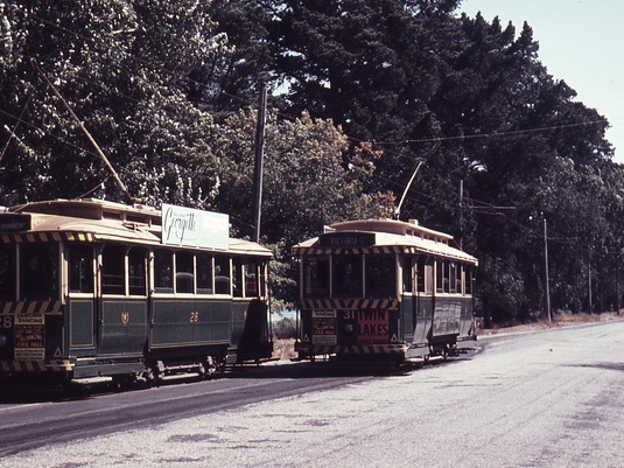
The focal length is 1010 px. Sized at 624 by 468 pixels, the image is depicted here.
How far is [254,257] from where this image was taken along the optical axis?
2595 cm

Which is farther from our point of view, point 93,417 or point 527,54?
point 527,54

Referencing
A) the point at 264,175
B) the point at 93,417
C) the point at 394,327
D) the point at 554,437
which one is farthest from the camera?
the point at 264,175

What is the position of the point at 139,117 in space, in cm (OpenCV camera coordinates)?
(-497, -336, 2936)

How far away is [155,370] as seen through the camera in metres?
21.2

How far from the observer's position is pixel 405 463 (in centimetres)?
1077

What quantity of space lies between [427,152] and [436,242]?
3045 centimetres

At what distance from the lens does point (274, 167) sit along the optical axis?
41026 mm

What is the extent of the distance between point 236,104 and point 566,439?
4429cm

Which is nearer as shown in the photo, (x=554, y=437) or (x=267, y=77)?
(x=554, y=437)

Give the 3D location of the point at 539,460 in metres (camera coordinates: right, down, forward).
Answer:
(2.50, 2.48, 11.06)

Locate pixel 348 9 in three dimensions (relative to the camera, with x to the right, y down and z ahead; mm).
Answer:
(2169, -13410, 60706)

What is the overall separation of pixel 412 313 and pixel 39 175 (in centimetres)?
998

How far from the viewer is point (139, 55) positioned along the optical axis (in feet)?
96.9

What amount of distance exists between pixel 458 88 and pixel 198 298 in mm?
45904

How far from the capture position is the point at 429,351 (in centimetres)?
2688

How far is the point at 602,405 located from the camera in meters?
16.7

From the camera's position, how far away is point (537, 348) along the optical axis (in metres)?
36.3

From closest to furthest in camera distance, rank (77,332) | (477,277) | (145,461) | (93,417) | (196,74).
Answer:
(145,461)
(93,417)
(77,332)
(196,74)
(477,277)

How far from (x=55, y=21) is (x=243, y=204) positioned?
16245 millimetres

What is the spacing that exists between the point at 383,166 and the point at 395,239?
110 ft

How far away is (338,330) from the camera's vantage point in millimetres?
24862

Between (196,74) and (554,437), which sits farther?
(196,74)
